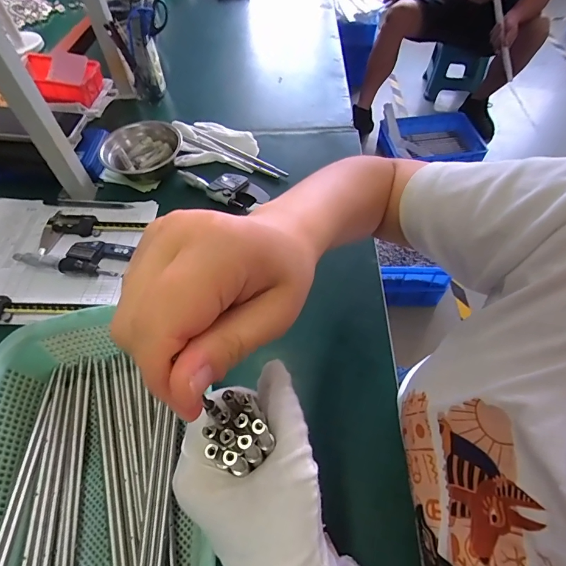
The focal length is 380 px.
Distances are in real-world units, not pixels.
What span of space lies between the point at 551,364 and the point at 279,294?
0.165 m

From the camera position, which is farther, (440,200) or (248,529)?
(440,200)

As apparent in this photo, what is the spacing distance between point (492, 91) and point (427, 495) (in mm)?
1821

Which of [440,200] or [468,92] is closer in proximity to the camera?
[440,200]

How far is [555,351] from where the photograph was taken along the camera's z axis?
0.209m

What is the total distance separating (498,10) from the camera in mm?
1343

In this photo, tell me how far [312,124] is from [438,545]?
2.062ft

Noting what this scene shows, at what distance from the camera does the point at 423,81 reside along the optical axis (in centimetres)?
181.9

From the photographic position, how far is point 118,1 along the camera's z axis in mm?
867

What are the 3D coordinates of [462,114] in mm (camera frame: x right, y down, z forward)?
(732, -687, 1545)

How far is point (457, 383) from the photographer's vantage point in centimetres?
25.5

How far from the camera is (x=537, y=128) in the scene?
158.7 centimetres

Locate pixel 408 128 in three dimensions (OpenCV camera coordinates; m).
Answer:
(0.510, -0.628, 1.535)

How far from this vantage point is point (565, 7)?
1746mm

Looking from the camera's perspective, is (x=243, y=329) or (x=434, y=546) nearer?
(x=243, y=329)

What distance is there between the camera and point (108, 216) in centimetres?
56.5

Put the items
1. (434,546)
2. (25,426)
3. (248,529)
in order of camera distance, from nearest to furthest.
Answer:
(248,529)
(434,546)
(25,426)

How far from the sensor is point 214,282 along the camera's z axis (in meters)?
0.128

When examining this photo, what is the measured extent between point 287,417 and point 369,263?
13.52 inches

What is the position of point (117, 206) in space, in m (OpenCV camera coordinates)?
(-0.252, -0.117, 0.575)

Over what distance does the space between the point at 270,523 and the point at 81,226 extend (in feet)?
1.657

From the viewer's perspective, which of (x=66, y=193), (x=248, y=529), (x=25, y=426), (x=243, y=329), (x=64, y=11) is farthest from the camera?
(x=64, y=11)

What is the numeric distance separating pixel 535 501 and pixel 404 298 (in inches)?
39.06
